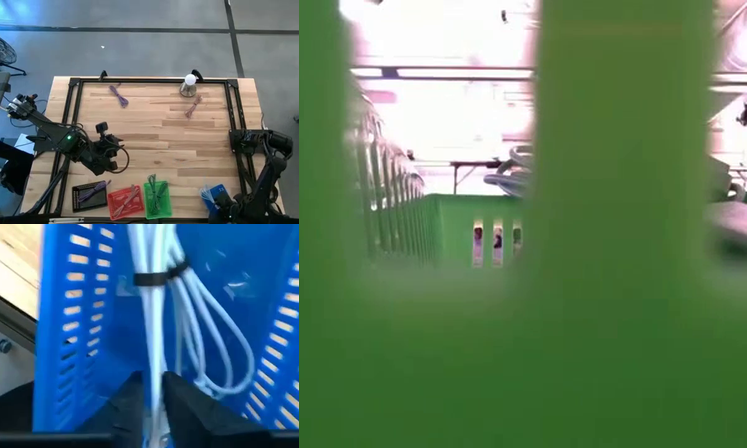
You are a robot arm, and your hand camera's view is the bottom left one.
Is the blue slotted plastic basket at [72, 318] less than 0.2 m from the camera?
yes

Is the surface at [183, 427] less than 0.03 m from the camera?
no

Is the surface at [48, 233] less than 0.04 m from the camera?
no

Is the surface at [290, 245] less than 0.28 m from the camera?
yes

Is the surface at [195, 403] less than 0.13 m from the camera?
yes

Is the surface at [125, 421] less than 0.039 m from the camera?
no

